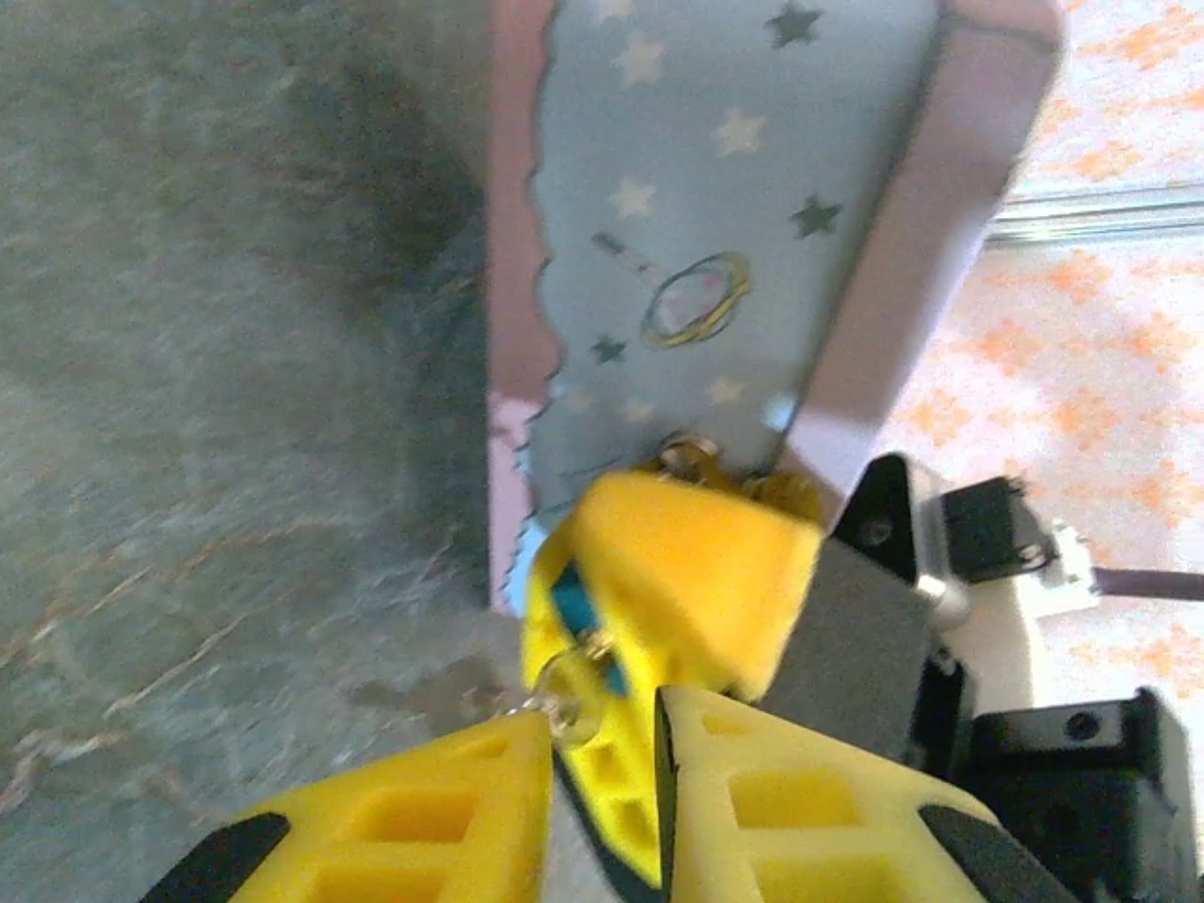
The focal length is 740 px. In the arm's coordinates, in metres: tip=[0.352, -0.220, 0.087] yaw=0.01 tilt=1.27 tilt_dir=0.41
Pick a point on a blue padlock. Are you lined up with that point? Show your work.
Blue padlock: pixel (569, 608)
Where the gripper would land if it went straight down: (168, 663)
Gap right in the picture: about 0.023 m
Gap up in the picture: about 0.009 m
Picture right, in the arm's axes = (cos(yaw), sin(yaw)) = (cos(0.01), sin(0.01)) = (1.000, 0.010)
Picture up, in the arm's axes = (-sin(yaw), cos(yaw)) = (-0.010, 1.000)
Move = gap right * picture right + gap up * picture up = 0.023 * (1.000, 0.010) + 0.009 * (-0.010, 1.000) = (0.023, 0.009) m
New position = tip + move = (0.352, -0.220) + (0.023, 0.009) = (0.375, -0.211) m
Length of the move = sqrt(0.023^2 + 0.009^2) = 0.025 m
Lined up (within 0.02 m)? 0.025 >= 0.02, so no
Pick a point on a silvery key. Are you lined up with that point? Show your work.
Silvery key: pixel (565, 689)
Where the gripper would land if it went straight down: (168, 663)
Gap right in the picture: about 0.023 m
Gap up in the picture: about -0.005 m
Picture right, in the arm's axes = (cos(yaw), sin(yaw)) = (cos(0.01), sin(0.01)) = (1.000, 0.010)
Picture up, in the arm's axes = (-sin(yaw), cos(yaw)) = (-0.010, 1.000)
Move = gap right * picture right + gap up * picture up = 0.023 * (1.000, 0.010) + (-0.005) * (-0.010, 1.000) = (0.023, -0.005) m
New position = tip + move = (0.352, -0.220) + (0.023, -0.005) = (0.375, -0.225) m
Length of the move = sqrt(0.023^2 + (-0.005)^2) = 0.024 m
Lined up (within 0.02 m)? 0.024 >= 0.02, so no
